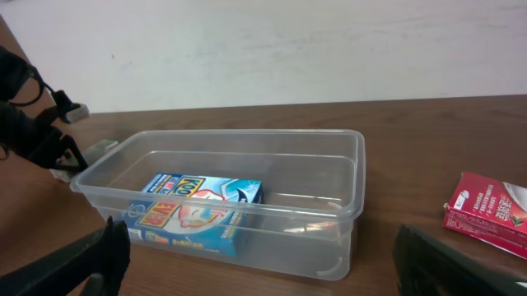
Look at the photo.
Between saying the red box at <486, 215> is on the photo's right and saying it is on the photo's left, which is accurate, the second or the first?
the first
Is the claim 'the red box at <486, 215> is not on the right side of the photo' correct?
no
